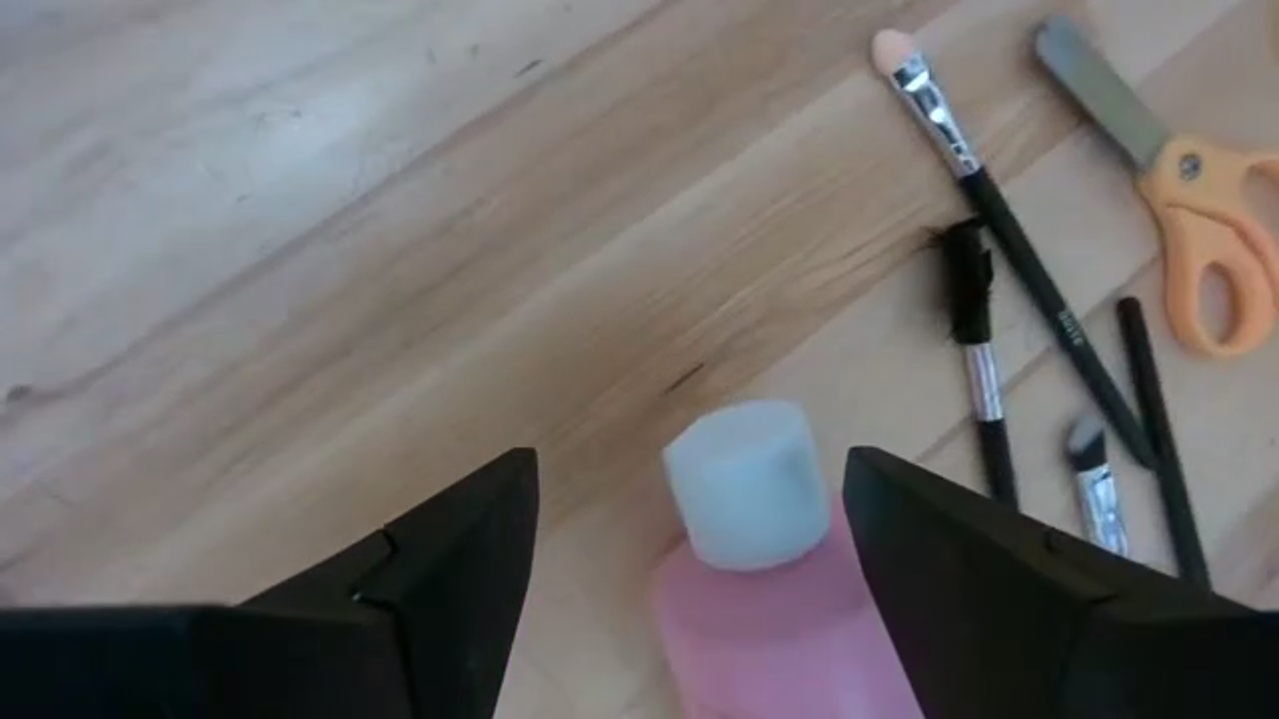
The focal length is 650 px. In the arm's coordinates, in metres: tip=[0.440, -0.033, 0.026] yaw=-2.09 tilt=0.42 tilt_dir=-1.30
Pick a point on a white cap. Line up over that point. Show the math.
White cap: pixel (744, 472)
Going straight down, the gripper lands at: (689, 471)
Error right in the picture ≈ 0.008 m
Error up in the picture ≈ 0.000 m
Picture right, in the arm's axes = (cos(yaw), sin(yaw)) = (cos(-2.09), sin(-2.09)) = (-0.496, -0.868)
Picture up, in the arm's axes = (-sin(yaw), cos(yaw)) = (0.868, -0.496)
Move = error right × picture right + error up × picture up = 0.008 × (-0.496, -0.868) + 0.000 × (0.868, -0.496) = (-0.004, -0.007) m
Target = tip + move = (0.440, -0.033) + (-0.004, -0.007) = (0.436, -0.040) m
Length of the move = √((-0.004)² + (-0.007)²) = 0.008 m
Lined up to begin with (within 0.02 m)? 0.008 < 0.02, so yes
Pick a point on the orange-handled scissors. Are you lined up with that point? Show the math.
Orange-handled scissors: pixel (1192, 180)
Going straight down, the gripper lands at: (689, 471)
Error right in the picture ≈ 0.152 m
Error up in the picture ≈ 0.065 m
Picture right, in the arm's axes = (cos(yaw), sin(yaw)) = (cos(-2.09), sin(-2.09)) = (-0.496, -0.868)
Picture up, in the arm's axes = (-sin(yaw), cos(yaw)) = (0.868, -0.496)
Move = error right × picture right + error up × picture up = 0.152 × (-0.496, -0.868) + 0.065 × (0.868, -0.496) = (-0.019, -0.164) m
Target = tip + move = (0.440, -0.033) + (-0.019, -0.164) = (0.421, -0.197) m
Length of the move = √((-0.019)² + (-0.164)²) = 0.165 m
Lined up (within 0.02 m)? 0.165 ≥ 0.02, so no
